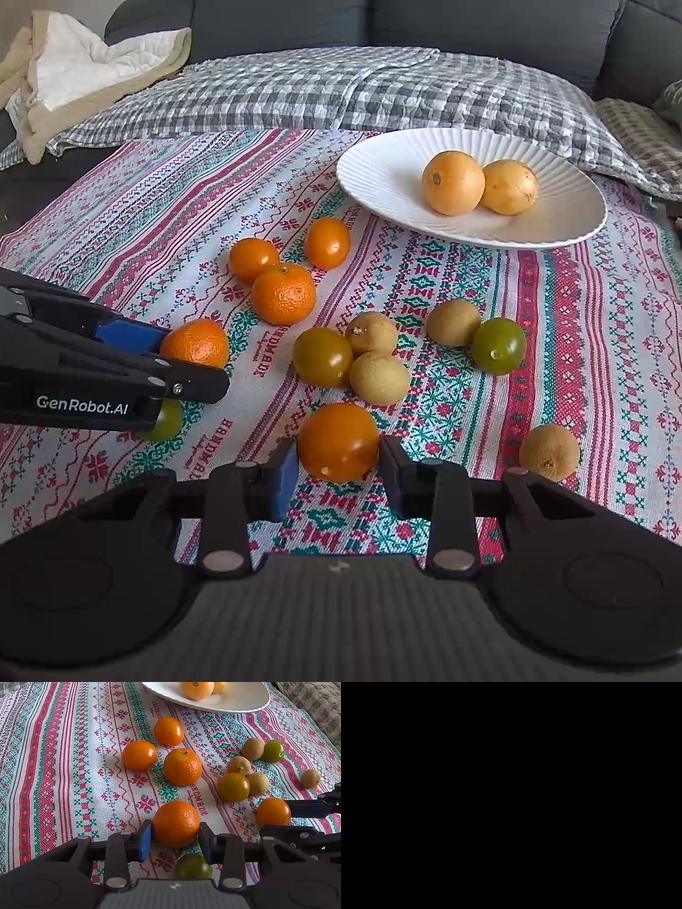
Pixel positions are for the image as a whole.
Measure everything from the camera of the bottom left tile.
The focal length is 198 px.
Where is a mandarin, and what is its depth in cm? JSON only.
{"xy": [176, 823], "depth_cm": 13.5}
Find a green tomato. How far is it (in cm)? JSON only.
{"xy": [193, 866], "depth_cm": 13.1}
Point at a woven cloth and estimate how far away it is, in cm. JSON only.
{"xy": [49, 758], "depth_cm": 19.2}
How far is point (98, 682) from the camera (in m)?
0.298
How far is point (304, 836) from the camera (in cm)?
11.6
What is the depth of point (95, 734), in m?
0.217
